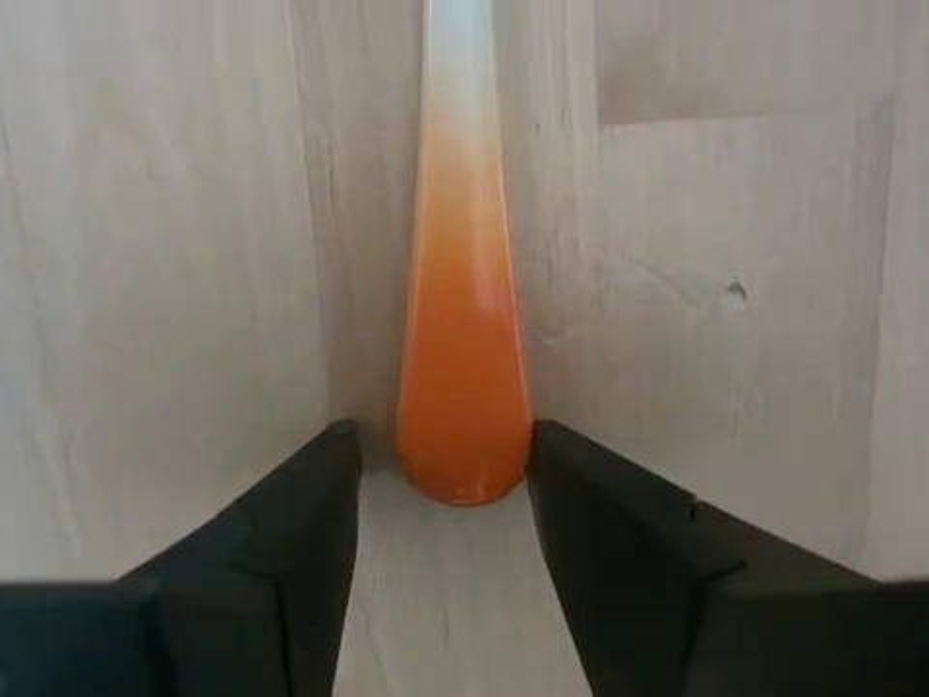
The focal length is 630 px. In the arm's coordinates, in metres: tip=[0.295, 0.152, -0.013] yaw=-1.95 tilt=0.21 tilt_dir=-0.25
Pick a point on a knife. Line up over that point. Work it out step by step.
Knife: pixel (459, 368)
Spot straight below the gripper: (442, 455)
Gap right in the image ≈ 0.002 m
Gap up in the image ≈ 0.016 m
Image right, in the arm's axes = (cos(yaw), sin(yaw)) = (cos(-1.95), sin(-1.95)) = (-0.370, -0.929)
Image up, in the arm's axes = (-sin(yaw), cos(yaw)) = (0.929, -0.370)
Move = gap right · image right + gap up · image up = 0.002 · (-0.370, -0.929) + 0.016 · (0.929, -0.370) = (0.014, -0.008) m
New position = tip + move = (0.295, 0.152) + (0.014, -0.008) = (0.309, 0.144) m
Length of the move = √(0.014² + (-0.008)²) = 0.016 m
Already lined up (within 0.02 m)? 0.016 < 0.02, so yes
